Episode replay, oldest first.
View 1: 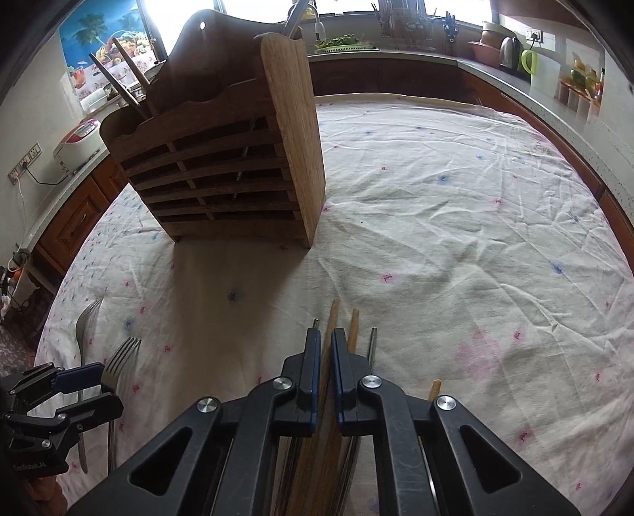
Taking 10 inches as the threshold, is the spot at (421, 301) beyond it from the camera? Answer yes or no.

no

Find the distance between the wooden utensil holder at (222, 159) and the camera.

4.9 inches

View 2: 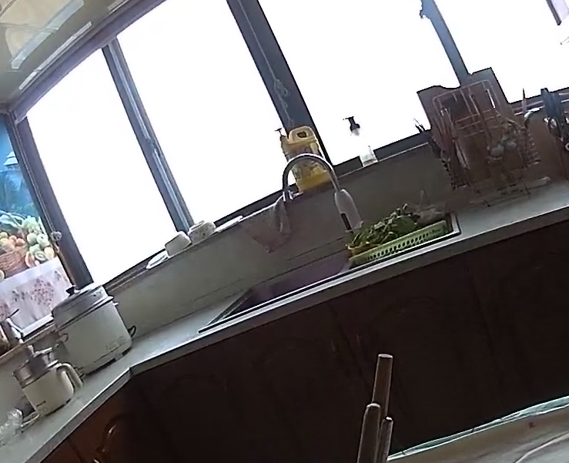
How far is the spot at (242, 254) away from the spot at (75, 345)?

30.1 inches

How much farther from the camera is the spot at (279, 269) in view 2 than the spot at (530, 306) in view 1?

67.7 inches

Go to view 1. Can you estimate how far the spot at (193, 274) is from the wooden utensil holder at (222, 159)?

3.8 inches

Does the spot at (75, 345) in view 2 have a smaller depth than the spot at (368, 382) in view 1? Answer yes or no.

no

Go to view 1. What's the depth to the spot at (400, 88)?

33.1 inches

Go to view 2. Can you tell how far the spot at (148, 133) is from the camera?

85.2 inches

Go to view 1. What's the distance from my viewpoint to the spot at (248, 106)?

3.6 inches

